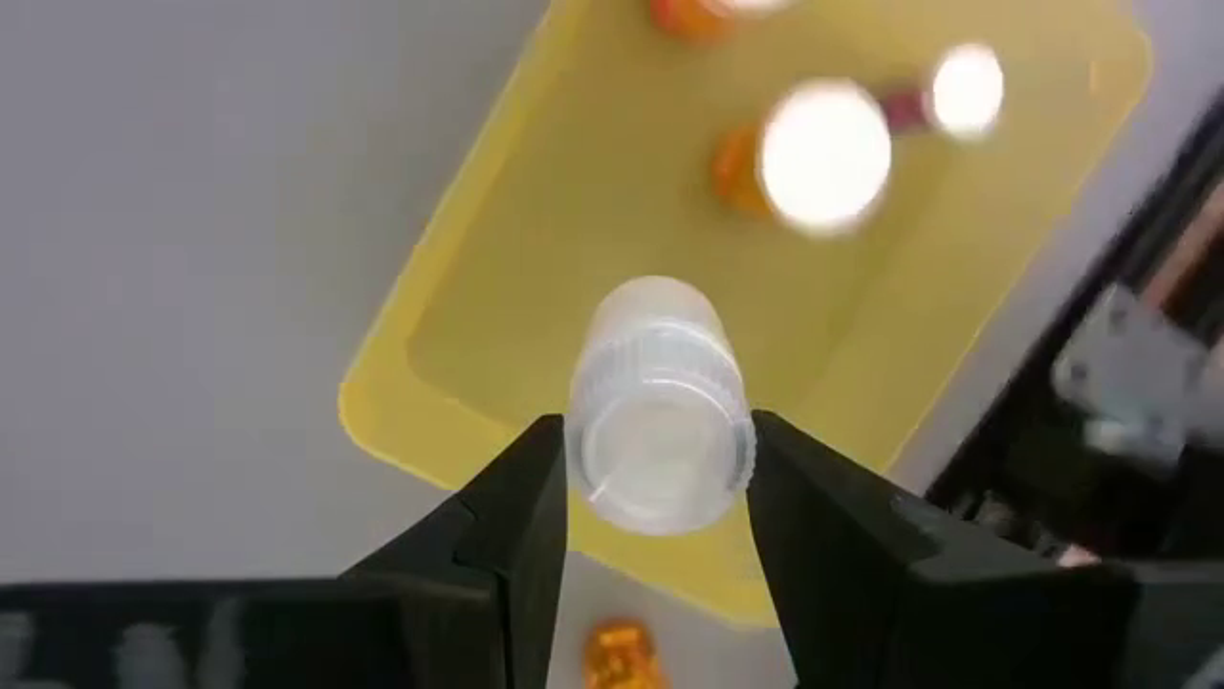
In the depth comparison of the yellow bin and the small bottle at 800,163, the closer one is the small bottle.
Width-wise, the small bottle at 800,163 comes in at 4.7 cm.
